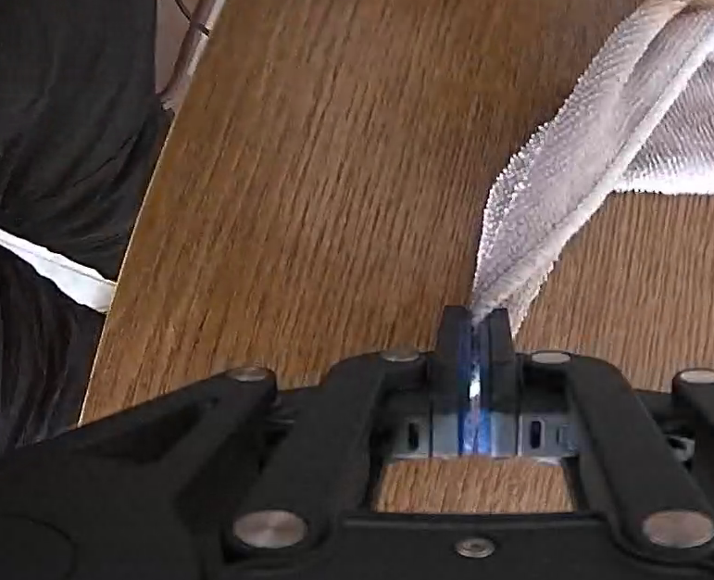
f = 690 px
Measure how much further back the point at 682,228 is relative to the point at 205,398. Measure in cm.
9 cm behind.
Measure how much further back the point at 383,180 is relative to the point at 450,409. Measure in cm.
7 cm behind.
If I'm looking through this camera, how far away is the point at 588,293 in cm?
17 cm or so.
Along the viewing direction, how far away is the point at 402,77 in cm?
18 cm.
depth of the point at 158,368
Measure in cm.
Estimated at 17 cm.
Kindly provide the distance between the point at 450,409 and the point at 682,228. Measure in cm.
~11 cm
